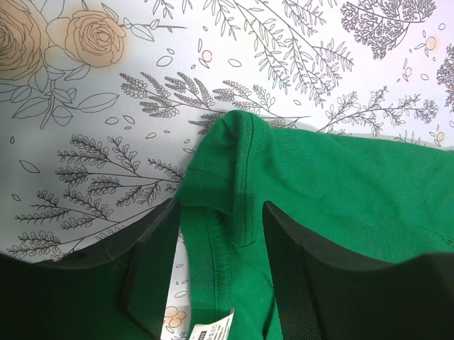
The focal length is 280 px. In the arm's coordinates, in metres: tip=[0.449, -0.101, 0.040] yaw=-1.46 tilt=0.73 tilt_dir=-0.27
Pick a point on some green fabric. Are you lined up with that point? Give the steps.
Green fabric: at (377, 196)
Spot straight below the gripper: (213, 200)
Gap right in the image ≈ 0.124 m
Gap up in the image ≈ -0.010 m
Image right, in the arm's axes = (cos(yaw), sin(yaw)) = (cos(-1.46), sin(-1.46)) = (0.111, -0.994)
Image up, in the arm's axes = (-sin(yaw), cos(yaw)) = (0.994, 0.111)
Move = gap right × image right + gap up × image up = 0.124 × (0.111, -0.994) + (-0.010) × (0.994, 0.111) = (0.004, -0.124) m
New position = tip + move = (0.449, -0.101) + (0.004, -0.124) = (0.453, -0.225) m
Length of the move = √(0.004² + (-0.124)²) = 0.124 m
Lined up (within 0.02 m)? 0.124 ≥ 0.02, so no
